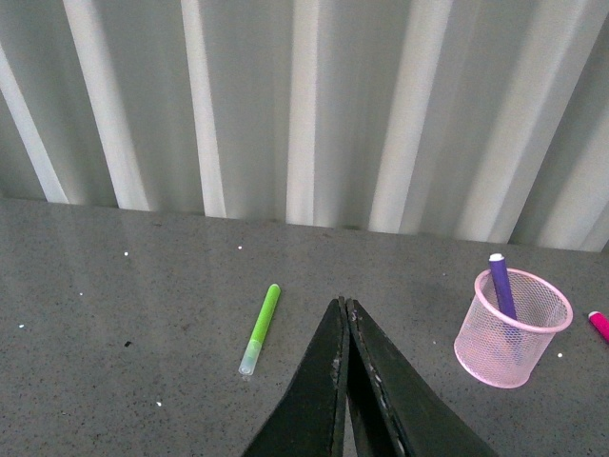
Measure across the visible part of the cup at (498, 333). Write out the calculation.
Physical size ≈ 12.6 cm
Edges: (469, 372), (540, 278)
Apparent size = sqrt((540 - 469)^2 + (372 - 278)^2) = 118 px
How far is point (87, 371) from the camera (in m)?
0.390
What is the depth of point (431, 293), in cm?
52.2
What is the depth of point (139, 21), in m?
0.525
